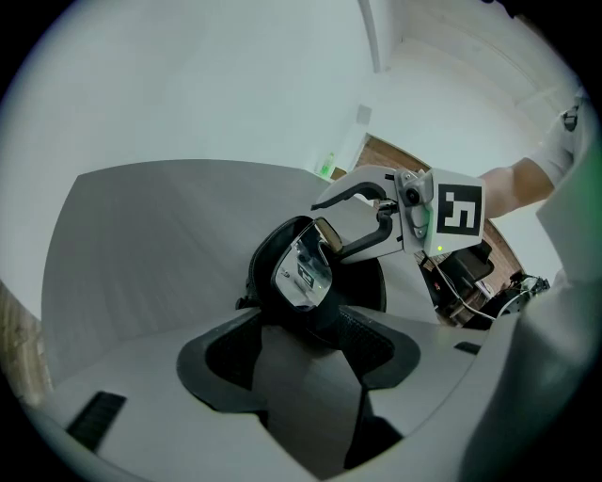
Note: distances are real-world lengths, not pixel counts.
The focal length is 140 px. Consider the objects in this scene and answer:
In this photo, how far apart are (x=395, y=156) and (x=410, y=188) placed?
1782 millimetres

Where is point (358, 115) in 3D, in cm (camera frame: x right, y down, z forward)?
(62.3, -130.8, 114.0)

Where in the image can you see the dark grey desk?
(141, 245)

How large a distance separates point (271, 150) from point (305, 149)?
33.2 centimetres

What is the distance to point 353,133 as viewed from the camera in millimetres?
1298

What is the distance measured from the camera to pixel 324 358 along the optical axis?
3.95 inches

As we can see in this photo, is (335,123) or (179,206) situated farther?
(335,123)

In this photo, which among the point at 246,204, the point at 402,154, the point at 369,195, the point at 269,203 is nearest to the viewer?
the point at 369,195

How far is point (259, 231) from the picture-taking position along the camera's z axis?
214 millimetres

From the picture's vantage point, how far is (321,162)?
3.870 feet

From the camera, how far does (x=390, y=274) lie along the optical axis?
25.5 centimetres

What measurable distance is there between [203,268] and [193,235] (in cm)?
5.5

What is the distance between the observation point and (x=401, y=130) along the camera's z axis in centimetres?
106.5

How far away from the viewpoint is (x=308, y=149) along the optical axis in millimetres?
903

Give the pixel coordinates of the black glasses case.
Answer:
(266, 274)

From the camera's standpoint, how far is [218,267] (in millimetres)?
135

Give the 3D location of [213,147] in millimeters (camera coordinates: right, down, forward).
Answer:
(-308, -338, 418)

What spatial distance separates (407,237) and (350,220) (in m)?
0.284

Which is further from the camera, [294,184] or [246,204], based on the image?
[294,184]
